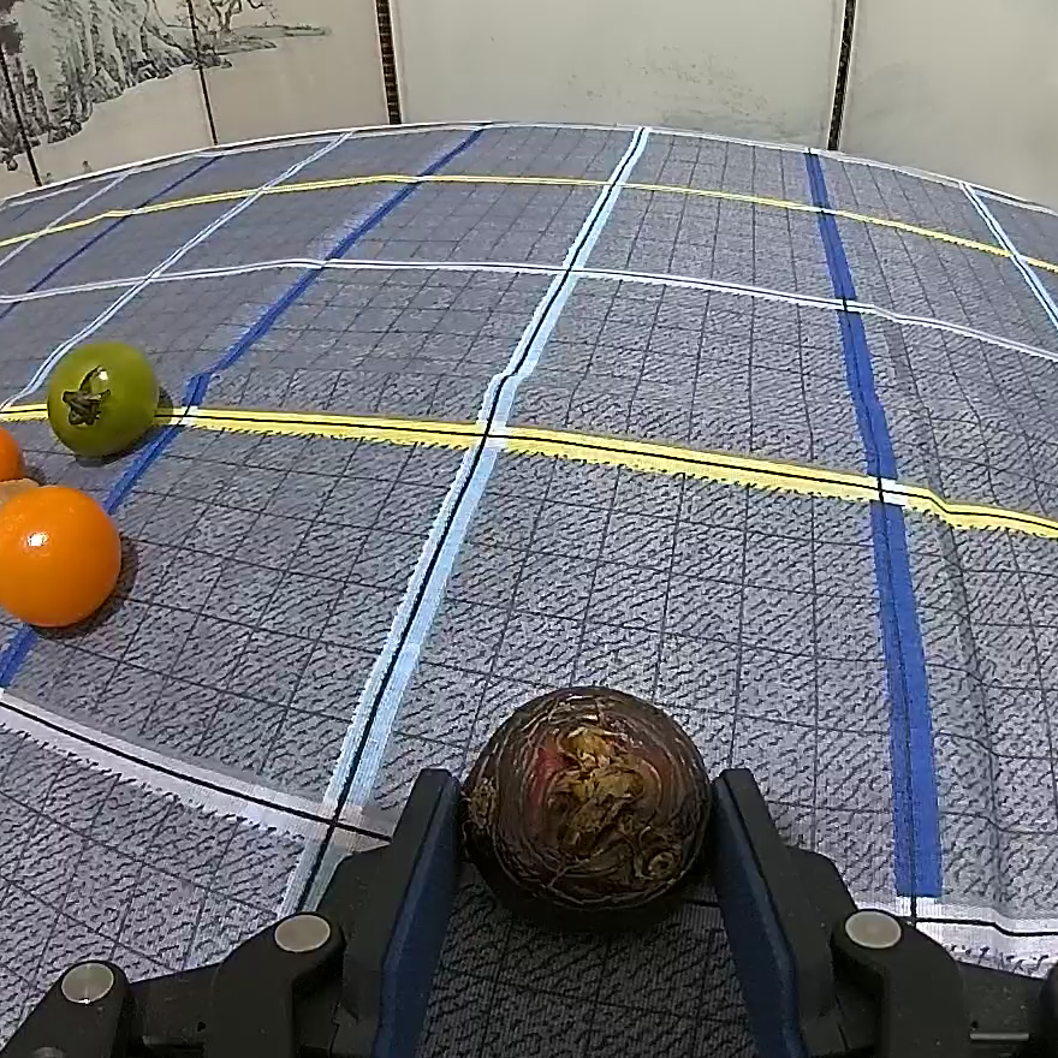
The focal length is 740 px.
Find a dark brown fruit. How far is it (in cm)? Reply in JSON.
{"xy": [588, 803], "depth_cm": 10.2}
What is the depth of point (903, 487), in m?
0.180
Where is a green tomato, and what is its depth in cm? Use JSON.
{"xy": [101, 396], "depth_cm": 17.6}
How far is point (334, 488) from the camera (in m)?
0.181
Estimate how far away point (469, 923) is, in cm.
11.4
